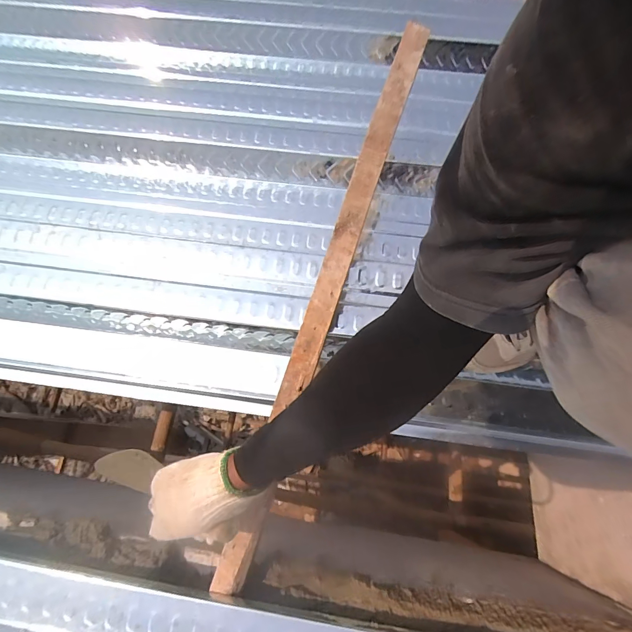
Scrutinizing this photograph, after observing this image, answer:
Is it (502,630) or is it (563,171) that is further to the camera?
(502,630)

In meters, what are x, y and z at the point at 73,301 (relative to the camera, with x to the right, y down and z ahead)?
(-0.377, -0.023, 0.548)

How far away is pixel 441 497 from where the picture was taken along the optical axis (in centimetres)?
157.8

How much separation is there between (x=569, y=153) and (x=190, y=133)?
2.216ft

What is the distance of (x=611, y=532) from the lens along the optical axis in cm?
58.6

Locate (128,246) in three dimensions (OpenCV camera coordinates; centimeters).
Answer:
(-30.2, -11.1, 56.7)

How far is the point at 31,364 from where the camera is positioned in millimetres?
551

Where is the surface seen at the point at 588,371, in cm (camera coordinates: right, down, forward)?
(12.3, 2.5, 15.9)

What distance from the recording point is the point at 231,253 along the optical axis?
56.4 centimetres

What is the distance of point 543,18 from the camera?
0.462 ft

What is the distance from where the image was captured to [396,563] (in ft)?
1.896

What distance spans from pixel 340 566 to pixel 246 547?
0.173 meters

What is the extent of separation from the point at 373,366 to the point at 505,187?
209mm

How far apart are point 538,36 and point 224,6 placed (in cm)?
93.8

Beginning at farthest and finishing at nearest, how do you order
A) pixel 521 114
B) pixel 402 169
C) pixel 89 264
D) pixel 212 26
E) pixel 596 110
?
pixel 212 26
pixel 402 169
pixel 89 264
pixel 521 114
pixel 596 110

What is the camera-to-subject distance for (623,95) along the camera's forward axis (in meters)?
0.126

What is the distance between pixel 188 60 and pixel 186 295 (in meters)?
0.620

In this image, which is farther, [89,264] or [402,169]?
[402,169]

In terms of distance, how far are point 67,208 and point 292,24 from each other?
61.9 centimetres

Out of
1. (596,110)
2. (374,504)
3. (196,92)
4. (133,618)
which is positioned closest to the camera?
(596,110)

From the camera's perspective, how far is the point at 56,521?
0.519 metres

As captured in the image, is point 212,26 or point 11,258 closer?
point 11,258

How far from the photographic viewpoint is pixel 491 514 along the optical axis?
4.975 ft
